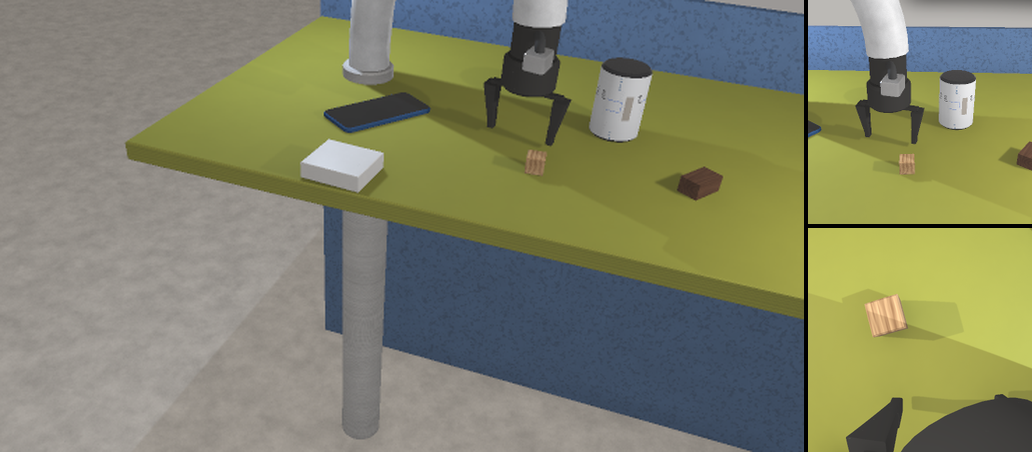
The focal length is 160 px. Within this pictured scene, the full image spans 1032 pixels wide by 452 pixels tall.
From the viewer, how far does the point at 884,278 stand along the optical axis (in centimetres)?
13.6

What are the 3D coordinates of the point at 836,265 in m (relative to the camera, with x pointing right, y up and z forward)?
(-0.084, 0.075, 0.133)

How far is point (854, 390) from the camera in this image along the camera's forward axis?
0.460 feet

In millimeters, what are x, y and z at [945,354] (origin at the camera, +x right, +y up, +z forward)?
(22, -13, 141)

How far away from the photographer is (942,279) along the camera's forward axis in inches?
5.40

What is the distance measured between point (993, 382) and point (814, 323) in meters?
0.187

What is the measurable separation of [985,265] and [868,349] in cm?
13.8

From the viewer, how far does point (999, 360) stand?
5.61 inches

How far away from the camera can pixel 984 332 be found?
0.141 m

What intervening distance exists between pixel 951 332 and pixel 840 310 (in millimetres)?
104

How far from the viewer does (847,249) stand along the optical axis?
13.3 cm

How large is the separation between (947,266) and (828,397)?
17.5 centimetres

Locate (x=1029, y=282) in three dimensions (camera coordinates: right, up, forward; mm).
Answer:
(121, 63, 139)

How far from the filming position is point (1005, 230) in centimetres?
13.6

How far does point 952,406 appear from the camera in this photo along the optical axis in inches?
5.66

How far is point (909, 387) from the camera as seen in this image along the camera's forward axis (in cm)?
14.1

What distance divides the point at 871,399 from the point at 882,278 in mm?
114
